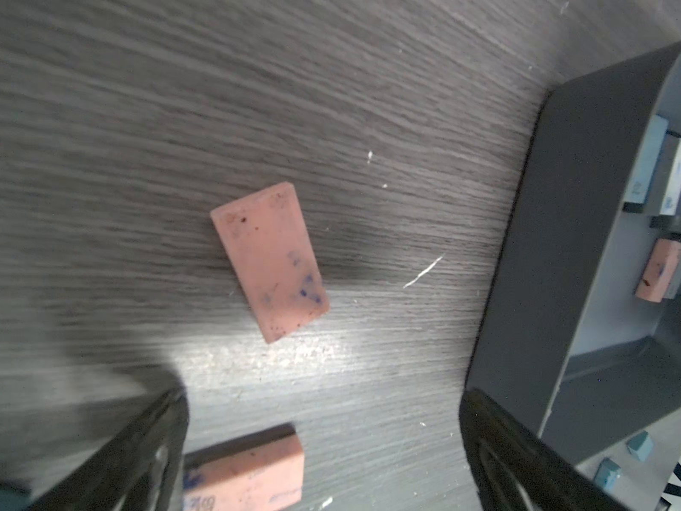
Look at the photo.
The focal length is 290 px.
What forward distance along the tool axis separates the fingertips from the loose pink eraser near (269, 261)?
Approximately 14 millimetres.
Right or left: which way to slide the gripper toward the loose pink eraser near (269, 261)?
Should be left.
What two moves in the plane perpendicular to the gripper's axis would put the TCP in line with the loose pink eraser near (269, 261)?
The gripper should go 15 millimetres left and 45 millimetres up.
